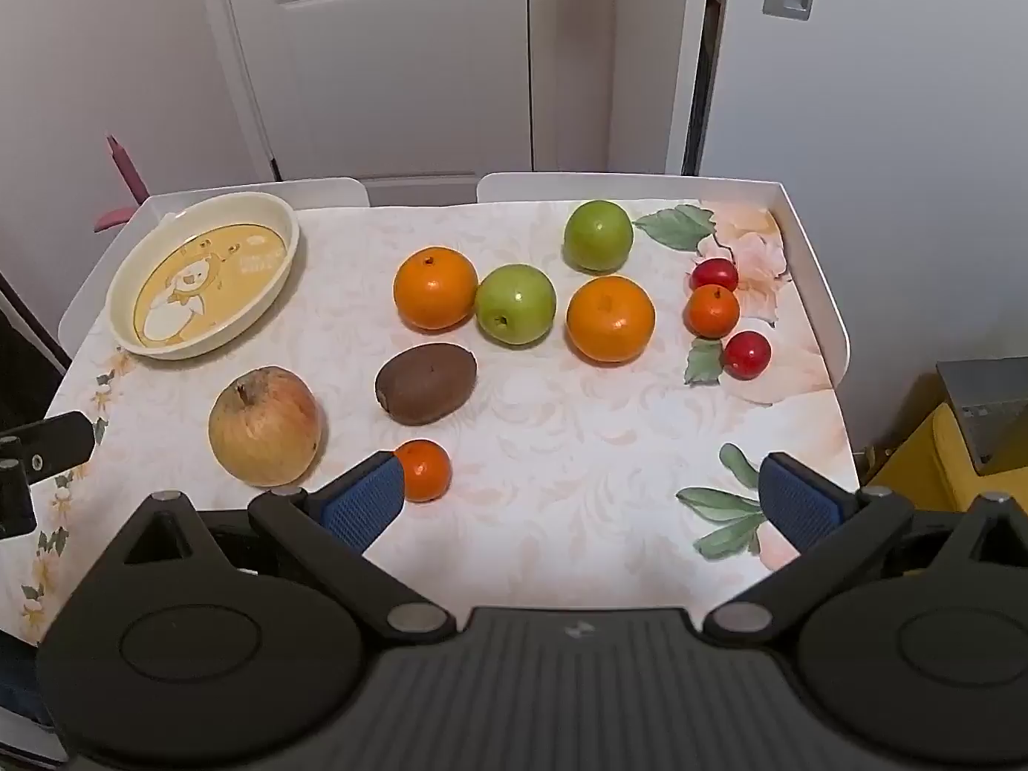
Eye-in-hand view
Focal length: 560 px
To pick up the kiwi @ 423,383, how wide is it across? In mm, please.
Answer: 65 mm
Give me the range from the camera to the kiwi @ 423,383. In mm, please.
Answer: 322 mm
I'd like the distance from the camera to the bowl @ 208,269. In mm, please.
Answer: 423 mm
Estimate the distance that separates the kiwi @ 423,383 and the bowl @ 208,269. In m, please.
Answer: 0.278 m
